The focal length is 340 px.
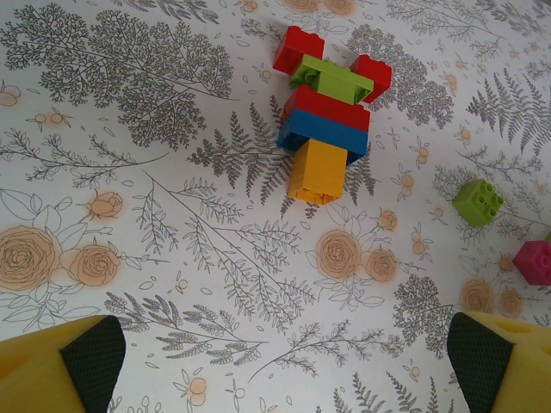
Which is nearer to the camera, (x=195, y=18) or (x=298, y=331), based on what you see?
(x=298, y=331)

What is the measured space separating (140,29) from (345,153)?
0.182m

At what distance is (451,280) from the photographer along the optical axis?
301 millimetres

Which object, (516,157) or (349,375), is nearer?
(349,375)

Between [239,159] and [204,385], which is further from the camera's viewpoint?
[239,159]

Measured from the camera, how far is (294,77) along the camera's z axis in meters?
0.273

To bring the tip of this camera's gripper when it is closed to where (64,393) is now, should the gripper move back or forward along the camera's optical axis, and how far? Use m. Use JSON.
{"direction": "back", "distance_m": 0.023}

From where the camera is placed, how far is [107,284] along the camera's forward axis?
21.5 centimetres

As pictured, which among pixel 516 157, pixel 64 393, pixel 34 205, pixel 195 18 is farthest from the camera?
pixel 516 157

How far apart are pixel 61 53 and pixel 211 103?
107 millimetres

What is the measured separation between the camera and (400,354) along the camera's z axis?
27.2 centimetres

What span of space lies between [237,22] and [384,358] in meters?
0.301

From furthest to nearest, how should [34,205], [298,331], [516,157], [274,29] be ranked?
[516,157]
[274,29]
[298,331]
[34,205]

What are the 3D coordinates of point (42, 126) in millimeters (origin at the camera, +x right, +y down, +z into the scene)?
(-156, -53, 220)

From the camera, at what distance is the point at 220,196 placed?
0.249 m

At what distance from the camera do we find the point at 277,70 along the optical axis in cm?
28.4

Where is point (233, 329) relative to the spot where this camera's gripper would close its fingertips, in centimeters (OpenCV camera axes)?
(-3.3, 5.2, 14.1)

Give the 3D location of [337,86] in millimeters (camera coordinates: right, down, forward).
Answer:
(46, -94, 261)

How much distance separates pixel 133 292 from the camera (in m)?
0.219

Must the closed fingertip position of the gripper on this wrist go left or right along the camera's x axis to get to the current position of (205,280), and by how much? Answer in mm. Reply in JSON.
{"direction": "left", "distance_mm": 53}

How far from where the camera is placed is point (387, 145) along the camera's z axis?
306mm

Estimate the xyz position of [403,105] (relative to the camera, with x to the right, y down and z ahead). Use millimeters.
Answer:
(120, -98, 321)

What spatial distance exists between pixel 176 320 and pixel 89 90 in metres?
0.171

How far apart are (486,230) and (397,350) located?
15.3 cm

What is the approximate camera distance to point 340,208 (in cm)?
27.9

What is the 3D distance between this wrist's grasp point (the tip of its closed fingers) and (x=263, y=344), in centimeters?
16.0

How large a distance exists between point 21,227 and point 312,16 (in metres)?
0.285
